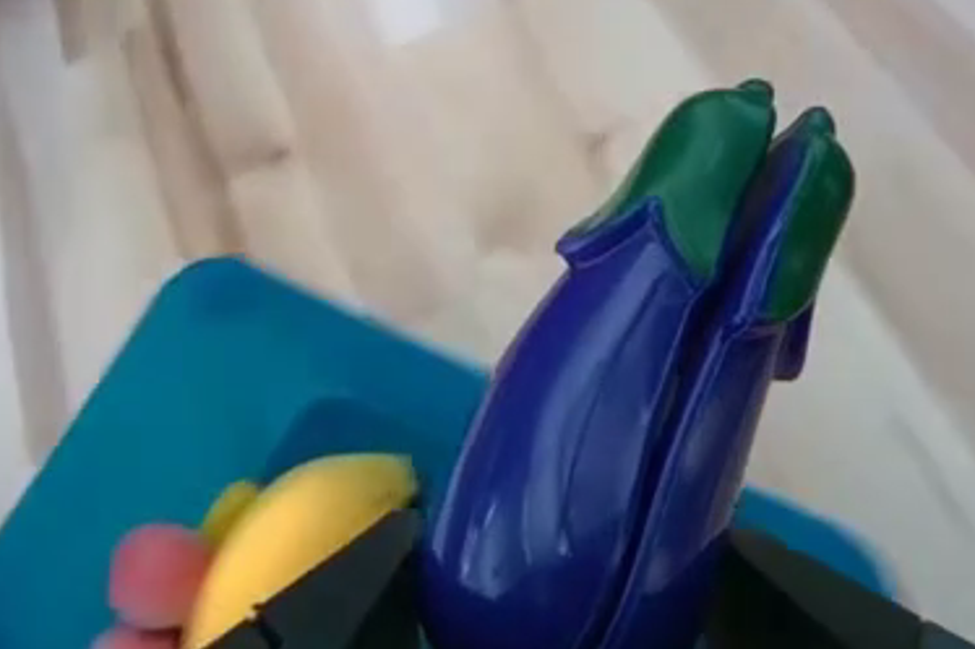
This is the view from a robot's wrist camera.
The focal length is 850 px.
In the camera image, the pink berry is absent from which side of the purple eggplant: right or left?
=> right
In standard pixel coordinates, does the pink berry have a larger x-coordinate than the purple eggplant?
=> no
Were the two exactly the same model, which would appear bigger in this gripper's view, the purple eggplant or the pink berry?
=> the purple eggplant
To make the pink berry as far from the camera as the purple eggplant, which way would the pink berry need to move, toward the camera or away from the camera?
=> toward the camera
